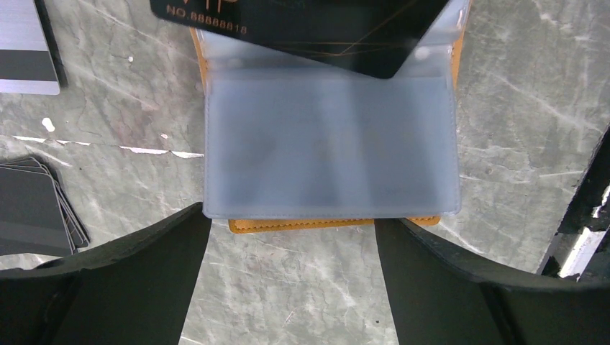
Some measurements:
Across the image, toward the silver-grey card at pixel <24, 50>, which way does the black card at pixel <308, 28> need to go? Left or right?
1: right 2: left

2

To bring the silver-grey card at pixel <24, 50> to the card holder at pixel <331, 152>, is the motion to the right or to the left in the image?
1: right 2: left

1

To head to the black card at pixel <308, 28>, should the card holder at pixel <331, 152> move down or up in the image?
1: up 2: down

1

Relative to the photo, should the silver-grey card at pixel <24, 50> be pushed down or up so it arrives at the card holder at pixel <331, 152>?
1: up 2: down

2

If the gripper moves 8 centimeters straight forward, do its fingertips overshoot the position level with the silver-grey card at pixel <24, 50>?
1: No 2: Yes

2

